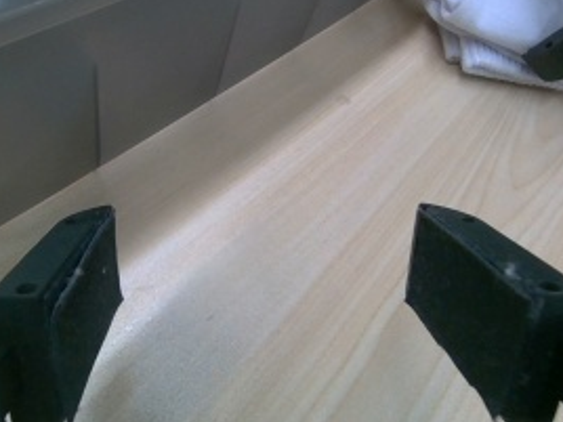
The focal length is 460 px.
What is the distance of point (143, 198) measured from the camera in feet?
0.506

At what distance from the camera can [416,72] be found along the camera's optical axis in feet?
0.783

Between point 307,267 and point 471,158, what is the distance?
101mm

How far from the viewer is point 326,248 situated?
0.164 m

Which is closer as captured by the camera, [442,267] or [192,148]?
[442,267]

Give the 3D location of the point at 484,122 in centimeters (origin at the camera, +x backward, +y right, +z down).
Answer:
(-22.9, 9.5, -4.2)

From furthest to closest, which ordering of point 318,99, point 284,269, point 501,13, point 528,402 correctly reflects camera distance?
1. point 501,13
2. point 318,99
3. point 284,269
4. point 528,402

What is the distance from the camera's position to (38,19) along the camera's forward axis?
82 millimetres

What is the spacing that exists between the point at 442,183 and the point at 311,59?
0.272ft

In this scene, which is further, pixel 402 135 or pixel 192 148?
pixel 402 135

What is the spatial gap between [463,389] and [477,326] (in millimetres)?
79

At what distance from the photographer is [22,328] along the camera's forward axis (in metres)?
0.061

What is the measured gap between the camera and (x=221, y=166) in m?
0.171

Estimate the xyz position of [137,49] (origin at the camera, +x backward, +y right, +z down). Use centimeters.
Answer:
(-12.3, -4.1, -4.6)

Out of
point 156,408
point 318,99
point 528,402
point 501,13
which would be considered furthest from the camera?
point 501,13

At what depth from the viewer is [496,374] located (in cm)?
8.0

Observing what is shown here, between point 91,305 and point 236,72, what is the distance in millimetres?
133

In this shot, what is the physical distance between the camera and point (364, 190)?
18.5 centimetres

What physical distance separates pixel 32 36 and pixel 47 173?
5.2cm

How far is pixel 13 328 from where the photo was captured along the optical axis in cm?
6.1

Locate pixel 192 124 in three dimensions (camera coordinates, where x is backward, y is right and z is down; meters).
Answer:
(-0.177, -0.036, -0.034)

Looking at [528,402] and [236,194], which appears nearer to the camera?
[528,402]

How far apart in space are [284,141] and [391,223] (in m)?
0.053
